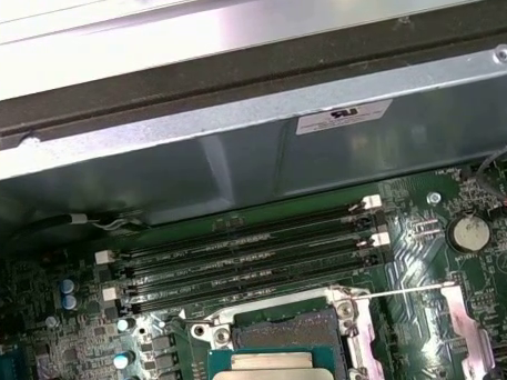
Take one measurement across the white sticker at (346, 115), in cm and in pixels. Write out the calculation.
Physical span: about 2.9 cm
Opposite edges: (297, 126), (387, 107)
Span in the image = sqrt((387 - 297)^2 + (126 - 107)^2) = 92 px
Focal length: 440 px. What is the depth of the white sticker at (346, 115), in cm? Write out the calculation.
Depth = focal length * physical span / span in the image = 440 * 2.9 / 92 = 13.9 cm
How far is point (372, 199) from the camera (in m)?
0.238
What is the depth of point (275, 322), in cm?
24.6
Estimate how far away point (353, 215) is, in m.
0.246
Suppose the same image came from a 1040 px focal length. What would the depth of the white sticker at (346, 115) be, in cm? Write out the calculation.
Depth = focal length * physical span / span in the image = 1040 * 2.9 / 92 = 32.8 cm
